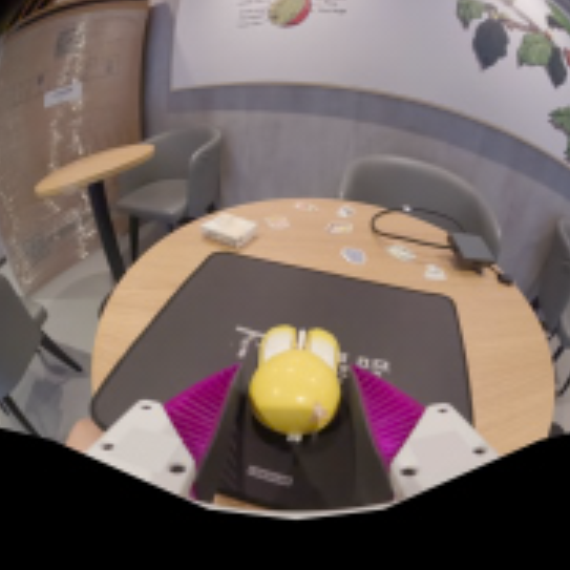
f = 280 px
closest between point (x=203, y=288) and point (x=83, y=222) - Point (x=203, y=288)
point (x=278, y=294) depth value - 11 inches
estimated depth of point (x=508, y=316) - 11 inches
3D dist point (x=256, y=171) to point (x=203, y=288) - 55 inches
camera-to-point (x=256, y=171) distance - 59 inches
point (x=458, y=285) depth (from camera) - 12 inches
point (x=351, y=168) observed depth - 35 inches
